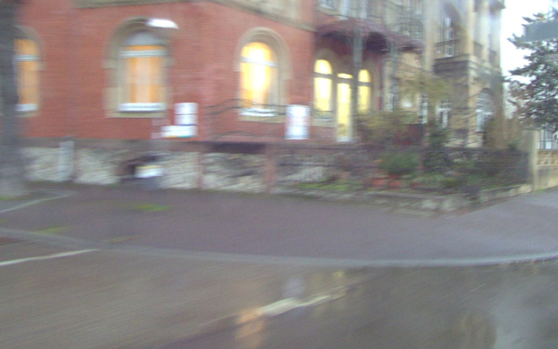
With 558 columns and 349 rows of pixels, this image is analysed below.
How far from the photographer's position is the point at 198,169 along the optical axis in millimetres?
11845

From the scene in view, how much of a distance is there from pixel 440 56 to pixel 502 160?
11.2m

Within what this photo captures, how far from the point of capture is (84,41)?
41.5ft

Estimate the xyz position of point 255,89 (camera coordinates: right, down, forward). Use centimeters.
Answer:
(-75, -259, 1336)

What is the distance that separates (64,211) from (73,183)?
4741mm

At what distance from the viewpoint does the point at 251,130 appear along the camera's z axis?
12856mm

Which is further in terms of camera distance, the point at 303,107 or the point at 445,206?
the point at 303,107

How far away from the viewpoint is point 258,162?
36.6 feet

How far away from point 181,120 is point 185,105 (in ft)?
1.35

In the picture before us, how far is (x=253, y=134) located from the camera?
42.6 ft

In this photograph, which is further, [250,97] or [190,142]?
[250,97]

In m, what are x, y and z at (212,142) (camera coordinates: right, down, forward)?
(-1.81, -0.84, 11.62)

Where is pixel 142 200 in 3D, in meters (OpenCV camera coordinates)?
(-3.07, 0.55, 9.71)

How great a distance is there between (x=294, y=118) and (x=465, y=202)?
4743 millimetres

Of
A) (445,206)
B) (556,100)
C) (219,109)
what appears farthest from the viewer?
(556,100)

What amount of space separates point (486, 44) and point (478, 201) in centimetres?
1929

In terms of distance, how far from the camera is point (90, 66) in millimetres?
12635

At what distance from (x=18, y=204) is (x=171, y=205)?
319 cm

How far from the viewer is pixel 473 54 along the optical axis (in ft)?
64.8

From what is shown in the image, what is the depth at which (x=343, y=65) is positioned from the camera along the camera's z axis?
53.8ft

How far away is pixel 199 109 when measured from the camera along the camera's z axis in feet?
38.6

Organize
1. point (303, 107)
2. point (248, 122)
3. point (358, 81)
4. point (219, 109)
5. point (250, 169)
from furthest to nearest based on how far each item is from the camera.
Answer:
point (358, 81) > point (303, 107) > point (248, 122) > point (219, 109) > point (250, 169)
